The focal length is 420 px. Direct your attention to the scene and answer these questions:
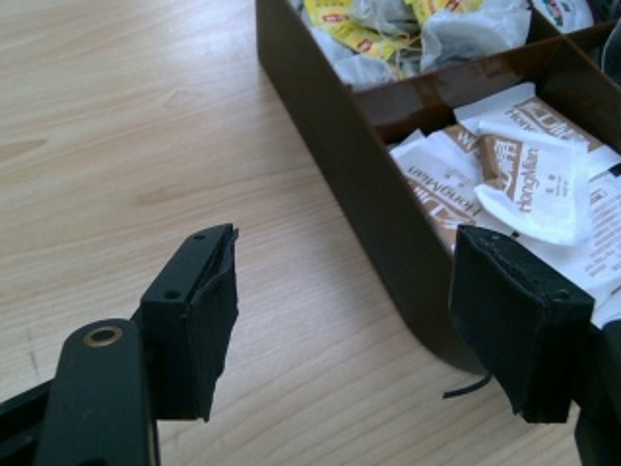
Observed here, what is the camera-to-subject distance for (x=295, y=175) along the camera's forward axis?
0.218 meters

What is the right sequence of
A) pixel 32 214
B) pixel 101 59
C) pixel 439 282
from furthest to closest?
pixel 101 59
pixel 32 214
pixel 439 282

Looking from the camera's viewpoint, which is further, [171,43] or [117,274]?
[171,43]

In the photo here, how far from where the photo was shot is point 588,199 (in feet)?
0.600

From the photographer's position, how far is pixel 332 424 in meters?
0.165

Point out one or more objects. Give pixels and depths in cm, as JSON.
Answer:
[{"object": "brown box", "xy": [363, 195], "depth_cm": 17.9}]

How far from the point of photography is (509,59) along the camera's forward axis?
0.658 feet

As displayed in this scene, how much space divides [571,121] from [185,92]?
208 millimetres

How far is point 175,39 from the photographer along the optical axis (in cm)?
25.8

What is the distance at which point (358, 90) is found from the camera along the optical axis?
18.6 cm

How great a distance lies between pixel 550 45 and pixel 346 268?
0.484 feet

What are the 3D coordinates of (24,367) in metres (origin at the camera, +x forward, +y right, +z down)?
(0.166, -0.114, 0.054)

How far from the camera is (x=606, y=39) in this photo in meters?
0.219

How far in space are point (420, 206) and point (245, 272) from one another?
8.7 cm

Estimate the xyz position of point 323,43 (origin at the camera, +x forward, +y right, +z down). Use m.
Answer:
(0.200, 0.006, -0.090)

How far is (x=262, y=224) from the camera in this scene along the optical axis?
0.204 meters

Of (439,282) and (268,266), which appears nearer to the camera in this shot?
(439,282)

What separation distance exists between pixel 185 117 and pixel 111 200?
0.062 m
